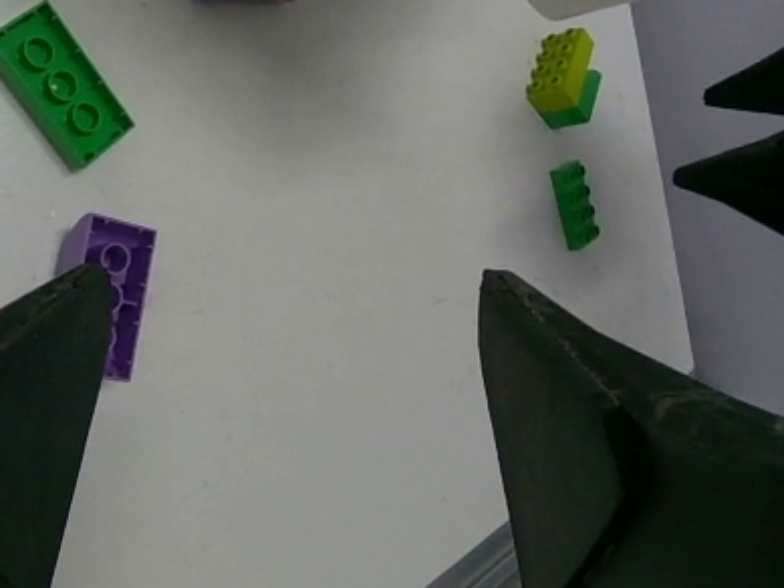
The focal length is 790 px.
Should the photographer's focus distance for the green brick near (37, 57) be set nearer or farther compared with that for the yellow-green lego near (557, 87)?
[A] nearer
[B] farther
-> [A]
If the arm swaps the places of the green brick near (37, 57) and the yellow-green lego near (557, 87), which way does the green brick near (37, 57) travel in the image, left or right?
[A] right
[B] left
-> [A]
